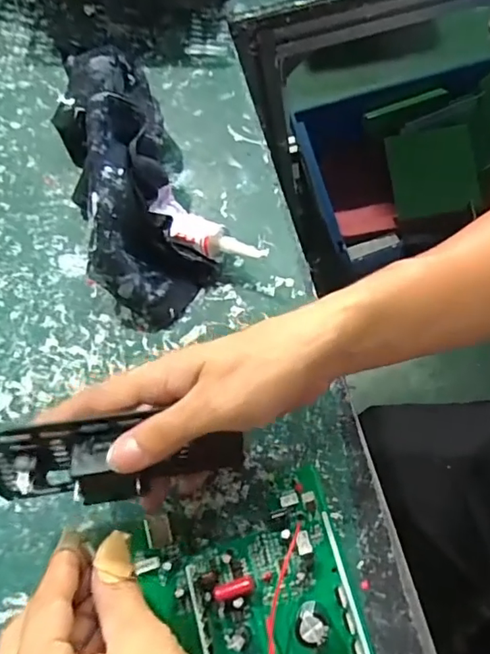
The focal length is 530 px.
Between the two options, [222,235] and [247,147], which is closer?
[222,235]

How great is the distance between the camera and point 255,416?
0.860 ft

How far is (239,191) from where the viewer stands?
410mm

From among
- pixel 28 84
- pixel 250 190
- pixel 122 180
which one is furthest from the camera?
pixel 28 84

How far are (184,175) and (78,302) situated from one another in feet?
0.408

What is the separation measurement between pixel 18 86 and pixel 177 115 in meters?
0.137

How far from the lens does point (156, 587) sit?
1.072 ft

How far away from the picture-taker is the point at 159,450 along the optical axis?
266 mm

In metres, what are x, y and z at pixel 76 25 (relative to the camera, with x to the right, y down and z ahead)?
(-0.138, -0.258, 0.475)

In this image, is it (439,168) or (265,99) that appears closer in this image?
(265,99)

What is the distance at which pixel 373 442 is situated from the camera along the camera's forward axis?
505 mm

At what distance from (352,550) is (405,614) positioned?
0.154 ft

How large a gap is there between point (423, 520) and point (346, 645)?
20.0 cm

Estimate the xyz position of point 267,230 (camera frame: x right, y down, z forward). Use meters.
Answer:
(0.021, -0.072, 0.395)

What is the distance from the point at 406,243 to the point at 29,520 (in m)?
0.826

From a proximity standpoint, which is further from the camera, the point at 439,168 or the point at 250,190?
the point at 439,168

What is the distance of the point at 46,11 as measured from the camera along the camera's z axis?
0.486m

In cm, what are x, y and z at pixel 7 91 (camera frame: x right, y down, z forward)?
(-18.7, -19.3, 46.5)

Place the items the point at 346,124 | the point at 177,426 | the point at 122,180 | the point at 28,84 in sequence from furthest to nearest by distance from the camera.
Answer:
the point at 346,124, the point at 28,84, the point at 122,180, the point at 177,426

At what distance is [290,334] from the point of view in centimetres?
27.6

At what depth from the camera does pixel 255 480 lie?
34.1 centimetres

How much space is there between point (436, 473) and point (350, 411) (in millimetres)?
194

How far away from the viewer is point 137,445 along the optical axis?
0.883 ft
